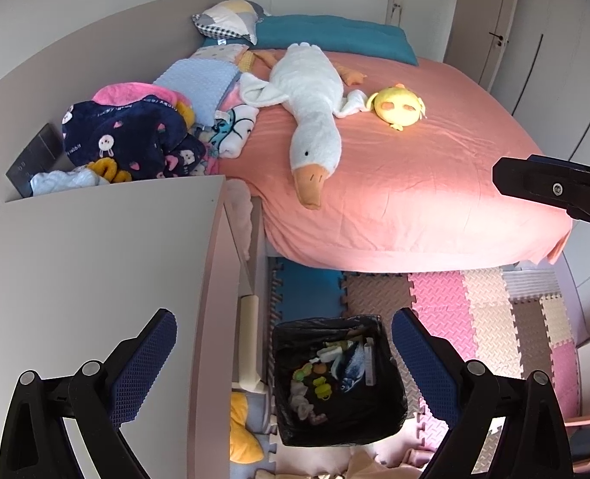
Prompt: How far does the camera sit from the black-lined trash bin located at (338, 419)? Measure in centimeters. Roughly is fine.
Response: 71 cm or so.

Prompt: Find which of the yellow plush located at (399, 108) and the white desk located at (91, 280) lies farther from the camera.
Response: The yellow plush lies farther out.

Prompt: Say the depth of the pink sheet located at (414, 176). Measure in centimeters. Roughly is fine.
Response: Estimated at 73 cm.

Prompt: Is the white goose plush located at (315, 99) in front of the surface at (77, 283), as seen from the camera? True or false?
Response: False.

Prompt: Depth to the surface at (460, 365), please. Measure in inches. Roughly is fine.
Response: It's roughly 3 in from the lens.

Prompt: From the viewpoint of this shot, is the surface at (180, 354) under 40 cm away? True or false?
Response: True.

